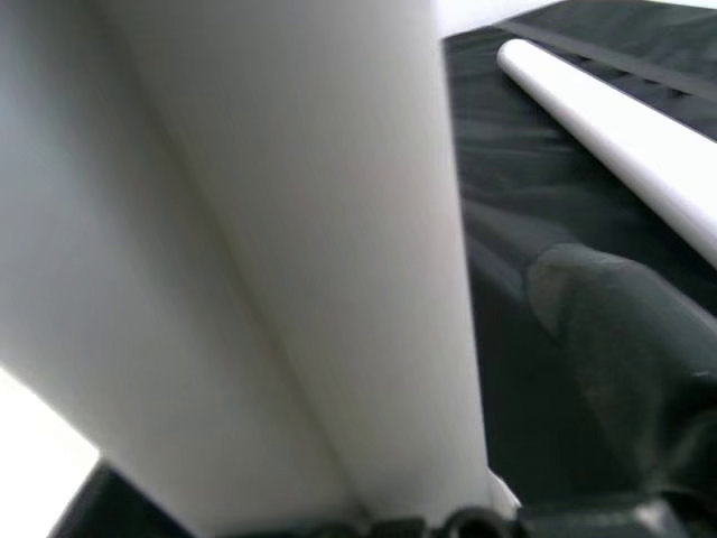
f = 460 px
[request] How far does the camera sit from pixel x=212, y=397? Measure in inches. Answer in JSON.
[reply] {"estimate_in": 2.5}
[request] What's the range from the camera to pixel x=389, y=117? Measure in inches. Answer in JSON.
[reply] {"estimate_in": 1.9}
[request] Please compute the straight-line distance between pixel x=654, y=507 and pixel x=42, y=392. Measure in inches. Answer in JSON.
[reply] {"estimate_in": 3.2}
